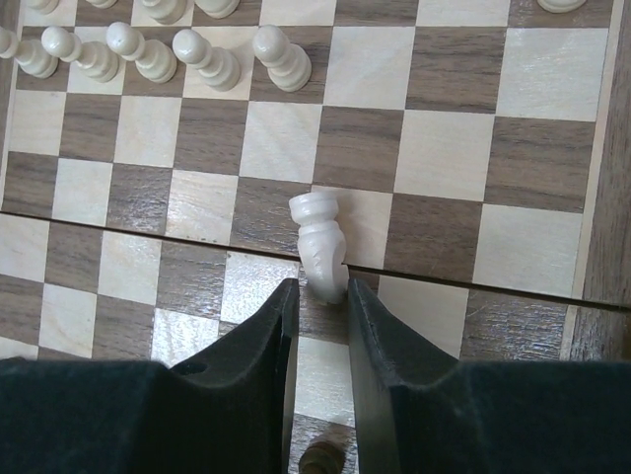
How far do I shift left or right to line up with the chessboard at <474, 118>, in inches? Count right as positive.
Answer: 2.0
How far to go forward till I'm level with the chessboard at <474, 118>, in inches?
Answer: 1.7
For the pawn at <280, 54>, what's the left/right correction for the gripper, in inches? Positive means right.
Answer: -0.5
